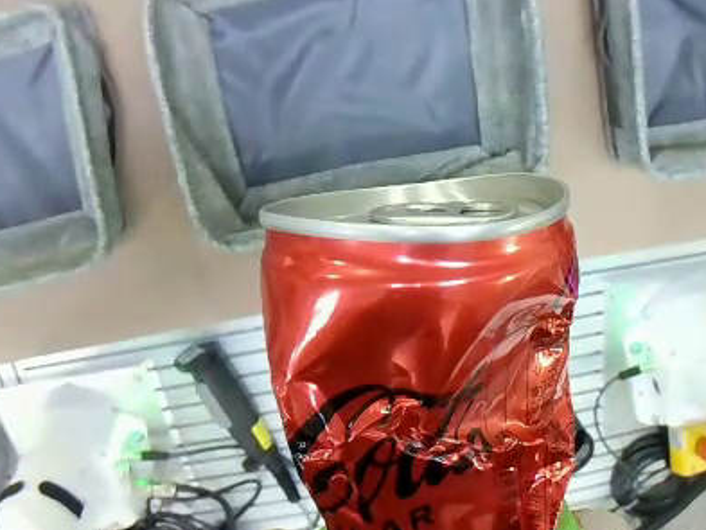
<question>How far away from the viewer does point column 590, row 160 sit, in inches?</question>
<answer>Depth: 22.8 inches.</answer>
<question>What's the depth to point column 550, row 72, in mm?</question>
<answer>Approximately 547 millimeters.</answer>
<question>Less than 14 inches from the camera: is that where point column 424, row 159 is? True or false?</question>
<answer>false</answer>
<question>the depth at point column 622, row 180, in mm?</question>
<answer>It's roughly 589 millimeters from the lens.</answer>
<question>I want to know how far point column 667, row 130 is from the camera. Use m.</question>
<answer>The camera is 0.561 meters from point column 667, row 130.</answer>
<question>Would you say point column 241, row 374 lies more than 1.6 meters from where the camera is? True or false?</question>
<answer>false</answer>
